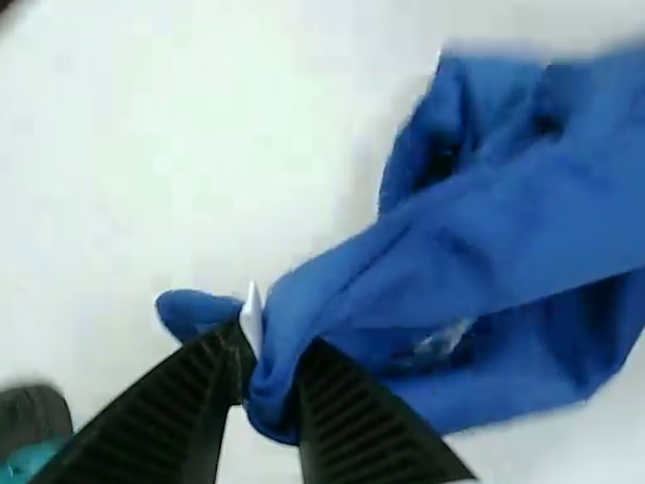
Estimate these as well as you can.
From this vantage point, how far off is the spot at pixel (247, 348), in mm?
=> 121 mm
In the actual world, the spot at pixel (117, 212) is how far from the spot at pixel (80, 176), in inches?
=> 1.5 in
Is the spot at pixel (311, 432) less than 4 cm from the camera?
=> Nope
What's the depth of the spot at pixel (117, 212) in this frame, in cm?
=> 32.9 cm
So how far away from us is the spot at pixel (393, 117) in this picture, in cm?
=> 27.9 cm
